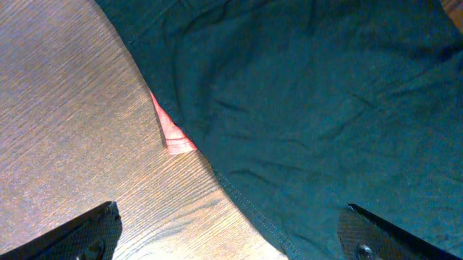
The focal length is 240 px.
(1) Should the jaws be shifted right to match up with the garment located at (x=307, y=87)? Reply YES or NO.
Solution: YES
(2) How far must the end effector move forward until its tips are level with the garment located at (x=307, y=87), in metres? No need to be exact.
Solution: 0.16 m
